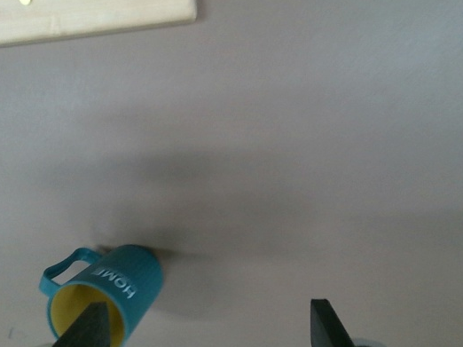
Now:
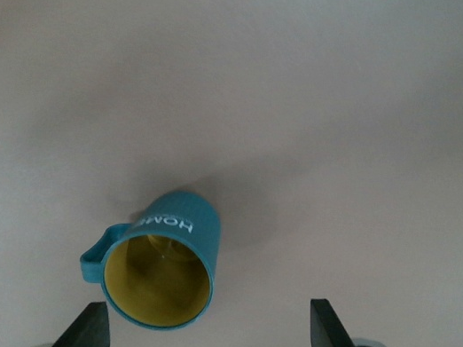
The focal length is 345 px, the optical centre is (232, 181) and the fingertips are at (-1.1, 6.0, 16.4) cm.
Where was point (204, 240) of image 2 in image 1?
[135, 308]
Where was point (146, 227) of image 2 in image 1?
[97, 280]
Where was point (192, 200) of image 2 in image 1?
[149, 263]
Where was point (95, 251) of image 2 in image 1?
[59, 266]
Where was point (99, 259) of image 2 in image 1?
[57, 276]
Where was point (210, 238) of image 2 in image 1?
[141, 307]
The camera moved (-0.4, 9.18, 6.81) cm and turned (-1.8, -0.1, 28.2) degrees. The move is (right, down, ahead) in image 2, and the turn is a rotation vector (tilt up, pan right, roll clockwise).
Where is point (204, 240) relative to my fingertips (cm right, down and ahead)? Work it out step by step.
Same point in image 1: (135, 308)
Lens distortion: small
Without the rotation = (135, 308) rotated by (1.8, 0.1, -28.2) degrees = (205, 326)
Shift in y = 326 - 240 = 86 px
Pixels from centre = 326 - 181 = 145 px
Depth = (focal length × move down - pixels from centre × move ahead) / shift = (345 × 9.18 - 145 × 6.81) / 86 = (3167.1 - 987.45) / 86 = 2179.65 / 86 = 25.3 cm
Right of the camera = (x - centre x) × depth / focal length = (204 - 232) × 25.3 / 345 = -2.1 cm
Down from the camera = (y - centre y) × depth / focal length = (240 - 181) × 25.3 / 345 = 4.3 cm
From the fingertips = (right, down, depth) - fingertips = (-2.1, 4.3, 25.3) - (-1.1, 6.0, 16.4) = (-1.0, -1.7, 8.9) cm
Between the fingers? no
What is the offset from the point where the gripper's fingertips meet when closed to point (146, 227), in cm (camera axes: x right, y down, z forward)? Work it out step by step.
Same point in image 1: (97, 280)
Lens distortion: small
Without the rotation = (97, 280) rotated by (1.8, 0.1, -28.2) degrees = (159, 320)
Shift in y = 320 - 227 = 93 px
Pixels from centre = 320 - 181 = 139 px
Depth = (focal length × move down - pixels from centre × move ahead) / shift = (345 × 9.18 - 139 × 6.81) / 93 = (3167.1 - 946.59) / 93 = 2220.51 / 93 = 23.9 cm
Right of the camera = (x - centre x) × depth / focal length = (146 - 232) × 23.9 / 345 = -6.0 cm
Down from the camera = (y - centre y) × depth / focal length = (227 - 181) × 23.9 / 345 = 3.2 cm
From the fingertips = (right, down, depth) - fingertips = (-6.0, 3.2, 23.9) - (-1.1, 6.0, 16.4) = (-4.9, -2.8, 7.5) cm
Between the fingers? no
